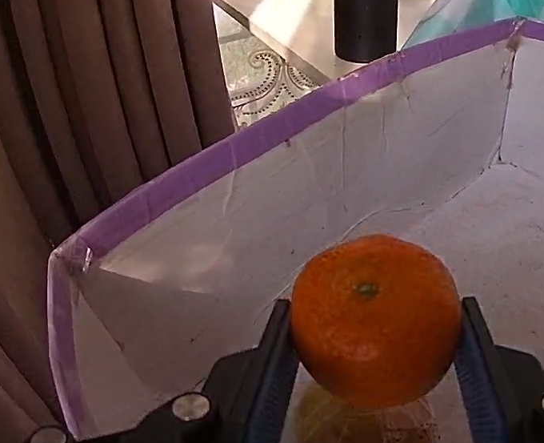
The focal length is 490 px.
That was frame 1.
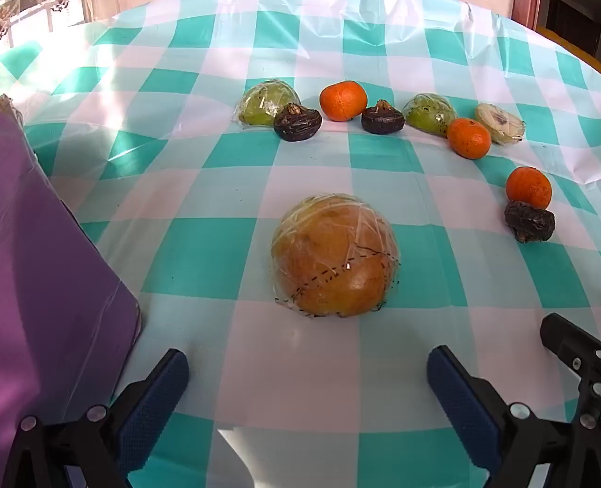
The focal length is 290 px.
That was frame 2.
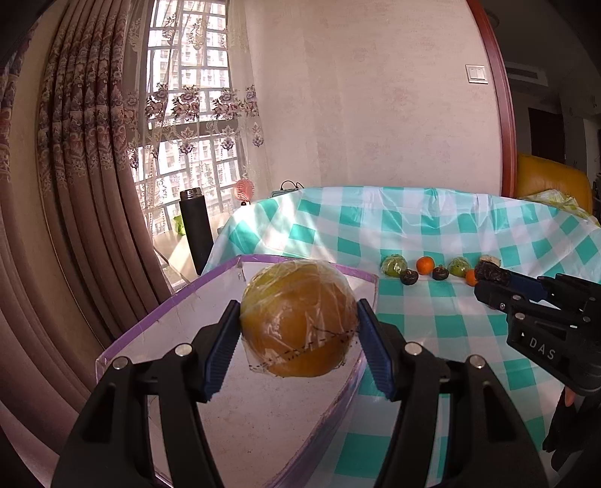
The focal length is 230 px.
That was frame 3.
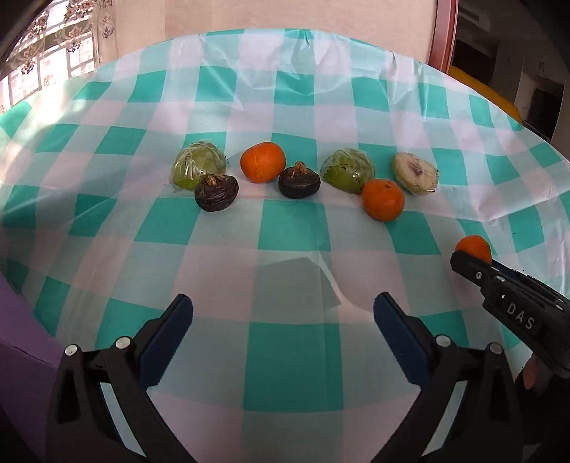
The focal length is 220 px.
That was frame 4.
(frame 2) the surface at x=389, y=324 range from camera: 12.1 centimeters.
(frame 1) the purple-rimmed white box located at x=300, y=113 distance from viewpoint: 21.6 centimeters.
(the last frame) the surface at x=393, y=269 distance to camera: 15.7 centimeters.
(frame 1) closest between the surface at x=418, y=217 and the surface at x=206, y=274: The surface at x=206, y=274.
